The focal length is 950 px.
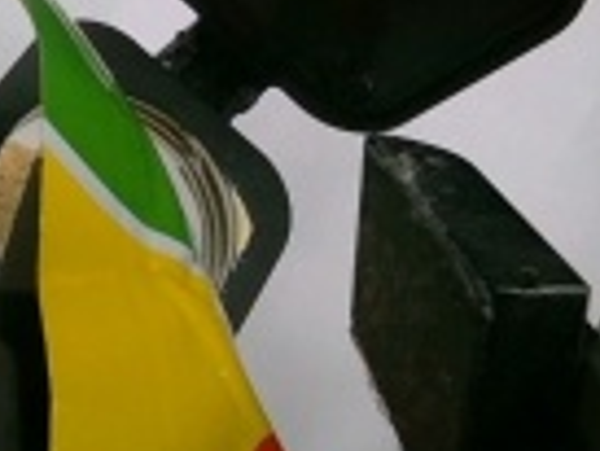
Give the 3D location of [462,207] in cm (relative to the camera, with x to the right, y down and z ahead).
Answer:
(1.5, -0.2, 9.4)

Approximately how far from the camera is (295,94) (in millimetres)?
220

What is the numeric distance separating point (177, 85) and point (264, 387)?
4.98 inches

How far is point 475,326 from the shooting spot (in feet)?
0.270

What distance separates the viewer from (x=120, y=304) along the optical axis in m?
0.087

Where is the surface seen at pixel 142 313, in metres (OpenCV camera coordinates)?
(-0.015, 0.008, 0.087)

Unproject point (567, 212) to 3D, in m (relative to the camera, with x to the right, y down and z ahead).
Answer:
(0.105, -0.006, 0.404)

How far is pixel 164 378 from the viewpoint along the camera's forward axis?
0.083 m

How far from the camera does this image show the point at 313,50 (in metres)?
0.209

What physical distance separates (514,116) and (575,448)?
0.328 metres

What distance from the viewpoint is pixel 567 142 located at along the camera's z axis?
41.4cm

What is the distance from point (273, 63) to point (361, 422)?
0.154m

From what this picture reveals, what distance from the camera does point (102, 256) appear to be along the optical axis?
0.297 ft

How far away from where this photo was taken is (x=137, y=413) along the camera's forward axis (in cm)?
7.9

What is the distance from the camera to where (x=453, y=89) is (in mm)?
204
